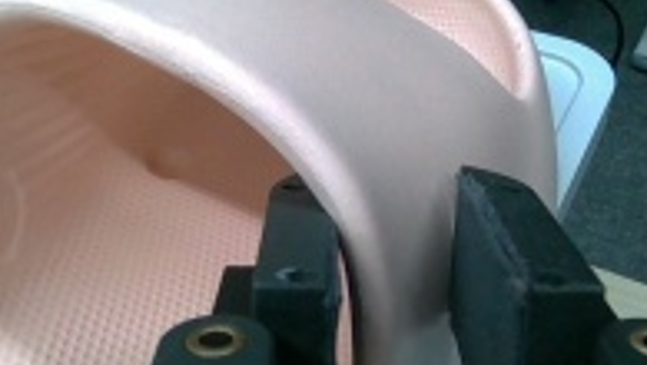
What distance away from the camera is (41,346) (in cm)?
16.5

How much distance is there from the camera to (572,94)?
0.21 m

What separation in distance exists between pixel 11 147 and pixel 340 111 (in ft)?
0.29

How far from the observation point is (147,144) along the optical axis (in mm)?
186

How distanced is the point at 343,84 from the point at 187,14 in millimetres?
24

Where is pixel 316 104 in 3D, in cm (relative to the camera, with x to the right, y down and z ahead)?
(-0.1, -1.0, 9.4)

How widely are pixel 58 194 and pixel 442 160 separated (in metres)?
0.10

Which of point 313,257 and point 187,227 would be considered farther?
point 187,227

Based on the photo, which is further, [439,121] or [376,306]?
[439,121]

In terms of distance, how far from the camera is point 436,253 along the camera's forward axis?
0.10 metres

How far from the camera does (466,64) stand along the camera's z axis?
160 millimetres

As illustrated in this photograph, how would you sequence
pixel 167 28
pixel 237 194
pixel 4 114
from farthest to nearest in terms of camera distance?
pixel 237 194, pixel 4 114, pixel 167 28

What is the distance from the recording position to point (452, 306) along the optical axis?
0.10 m

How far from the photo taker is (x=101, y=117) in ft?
0.57

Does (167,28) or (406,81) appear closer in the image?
(167,28)

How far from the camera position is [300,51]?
103 millimetres

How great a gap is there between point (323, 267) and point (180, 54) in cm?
3.3

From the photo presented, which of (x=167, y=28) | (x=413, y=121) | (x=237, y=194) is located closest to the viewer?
(x=167, y=28)

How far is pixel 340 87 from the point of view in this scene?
102mm

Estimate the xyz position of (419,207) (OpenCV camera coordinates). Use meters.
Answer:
(0.014, 0.003, 0.102)

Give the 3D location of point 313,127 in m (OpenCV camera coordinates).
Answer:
(-0.001, -0.007, 0.090)

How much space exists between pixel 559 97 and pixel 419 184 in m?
0.12

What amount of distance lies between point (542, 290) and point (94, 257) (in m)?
0.13
